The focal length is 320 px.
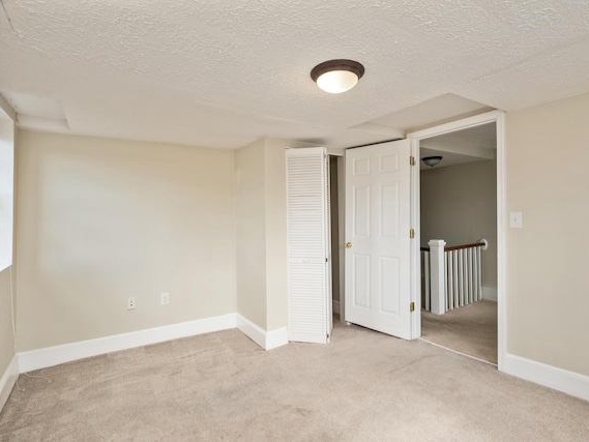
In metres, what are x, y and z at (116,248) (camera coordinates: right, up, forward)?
(-1.70, -0.27, 3.12)

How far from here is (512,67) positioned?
169 centimetres

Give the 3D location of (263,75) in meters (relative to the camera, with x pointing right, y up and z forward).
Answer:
(-0.17, 0.80, 1.77)

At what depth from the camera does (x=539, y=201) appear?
225 centimetres

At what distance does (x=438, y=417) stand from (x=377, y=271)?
5.23ft

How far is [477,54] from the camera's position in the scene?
153cm

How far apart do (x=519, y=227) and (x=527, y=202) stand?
0.19m

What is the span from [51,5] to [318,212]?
2.40 metres

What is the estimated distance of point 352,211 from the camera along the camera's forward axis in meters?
3.59

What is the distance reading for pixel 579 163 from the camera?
6.78 feet

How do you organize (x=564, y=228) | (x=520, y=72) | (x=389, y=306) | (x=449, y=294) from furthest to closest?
(x=449, y=294) > (x=389, y=306) > (x=564, y=228) > (x=520, y=72)

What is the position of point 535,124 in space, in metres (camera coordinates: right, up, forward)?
(1.75, 0.70, 2.27)

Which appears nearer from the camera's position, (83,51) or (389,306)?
(83,51)

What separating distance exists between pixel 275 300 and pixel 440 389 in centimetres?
159

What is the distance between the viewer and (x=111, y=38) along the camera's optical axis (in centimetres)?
140

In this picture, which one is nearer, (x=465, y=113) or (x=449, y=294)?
(x=465, y=113)

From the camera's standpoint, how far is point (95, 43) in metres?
1.44

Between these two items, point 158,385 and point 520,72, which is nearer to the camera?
point 520,72

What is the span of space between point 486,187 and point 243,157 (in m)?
3.68

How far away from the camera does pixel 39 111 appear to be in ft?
8.35

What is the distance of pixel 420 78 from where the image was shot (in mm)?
1796

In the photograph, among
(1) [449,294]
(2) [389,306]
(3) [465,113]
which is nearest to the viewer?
(3) [465,113]

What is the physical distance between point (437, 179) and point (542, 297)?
3527mm
